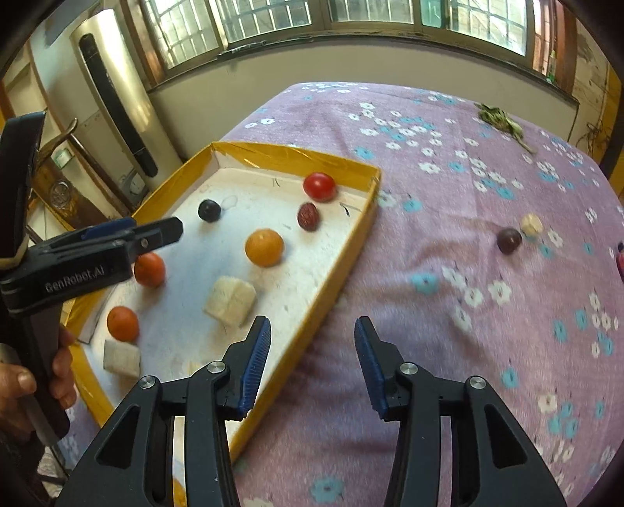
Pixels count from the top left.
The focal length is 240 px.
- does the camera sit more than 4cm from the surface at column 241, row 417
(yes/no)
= yes
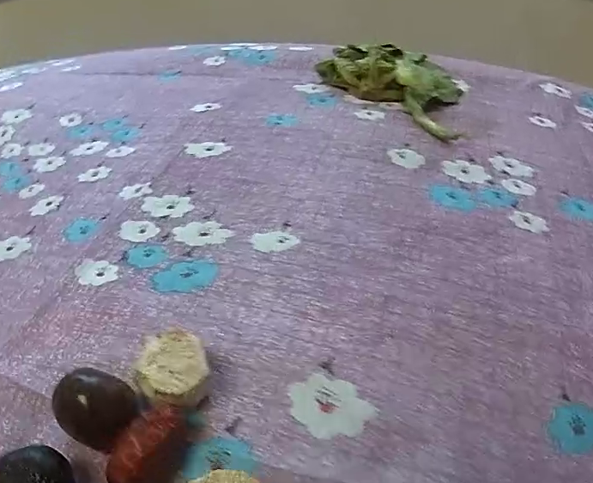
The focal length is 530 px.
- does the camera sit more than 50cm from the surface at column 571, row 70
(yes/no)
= yes
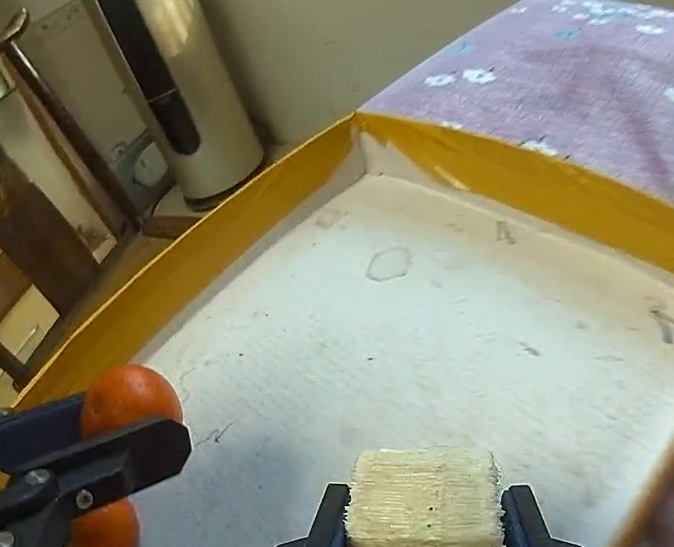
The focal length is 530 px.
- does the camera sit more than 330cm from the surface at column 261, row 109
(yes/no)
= no
